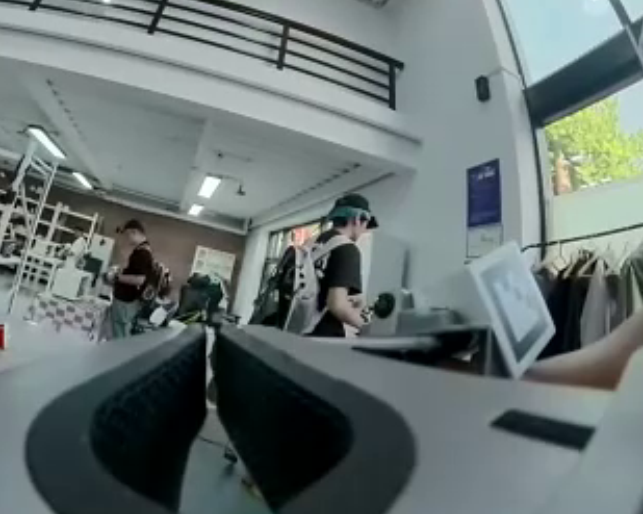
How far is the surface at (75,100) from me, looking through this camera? It's roughly 244.6 centimeters from the lens.
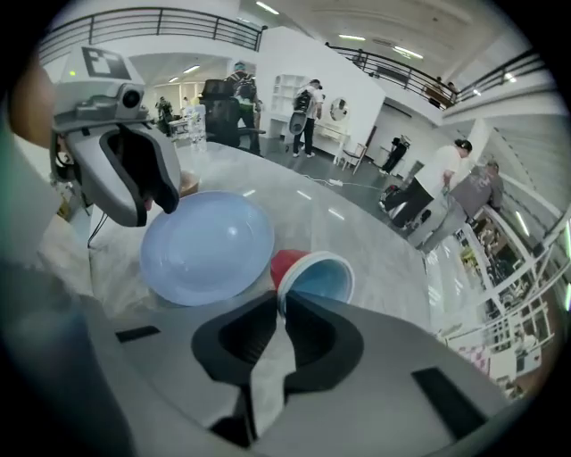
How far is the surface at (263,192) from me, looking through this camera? It's roughly 39.4 centimeters from the lens.
